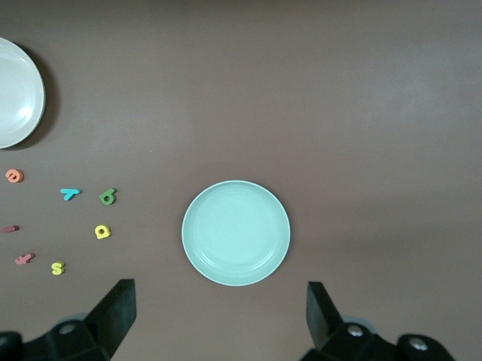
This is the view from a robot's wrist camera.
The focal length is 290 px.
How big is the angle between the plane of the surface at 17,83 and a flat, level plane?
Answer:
1°
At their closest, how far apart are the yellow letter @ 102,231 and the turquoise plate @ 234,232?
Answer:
14.2 centimeters
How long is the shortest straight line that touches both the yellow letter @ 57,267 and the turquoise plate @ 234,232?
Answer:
24.7 centimeters
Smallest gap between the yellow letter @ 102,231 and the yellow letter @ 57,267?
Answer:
8.9 centimeters
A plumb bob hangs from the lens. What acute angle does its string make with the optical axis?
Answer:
6°
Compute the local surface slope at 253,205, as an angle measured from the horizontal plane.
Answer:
4°
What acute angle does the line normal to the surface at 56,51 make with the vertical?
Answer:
0°
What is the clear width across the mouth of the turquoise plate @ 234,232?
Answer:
18.6 centimeters
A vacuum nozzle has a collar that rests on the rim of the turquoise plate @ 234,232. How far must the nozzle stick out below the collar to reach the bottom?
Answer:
1.7 centimeters
